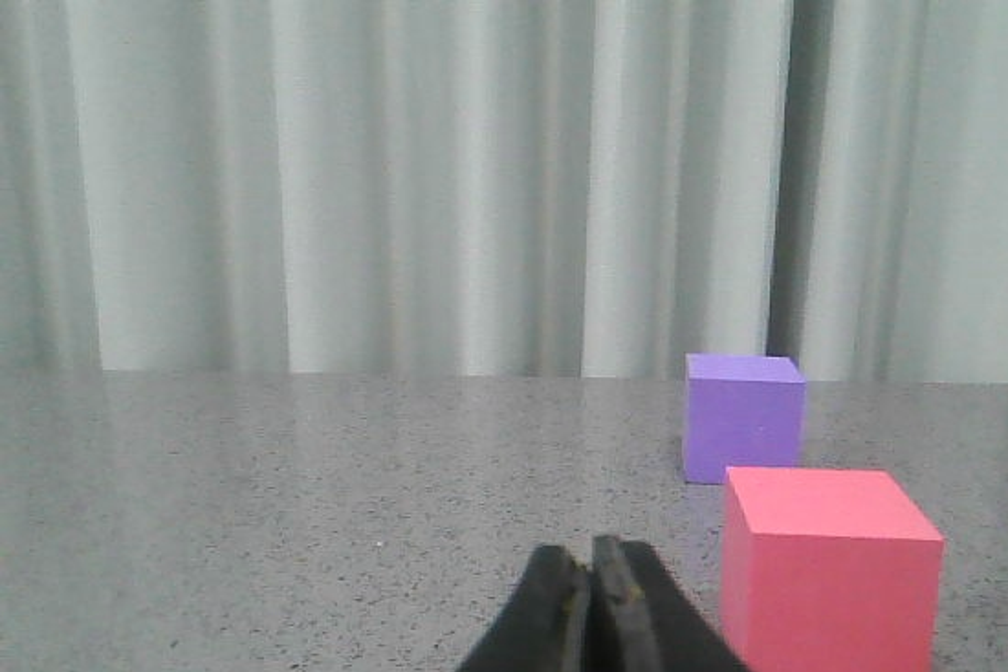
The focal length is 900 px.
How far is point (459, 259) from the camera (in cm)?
70.8
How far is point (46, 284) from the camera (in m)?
0.725
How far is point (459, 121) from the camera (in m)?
0.677
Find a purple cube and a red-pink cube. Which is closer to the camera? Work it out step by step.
Purple cube: at (743, 407), depth ≈ 48.0 cm
Red-pink cube: at (832, 557), depth ≈ 28.5 cm
Compare the depths: 28.5 < 48.0
Closer: red-pink cube
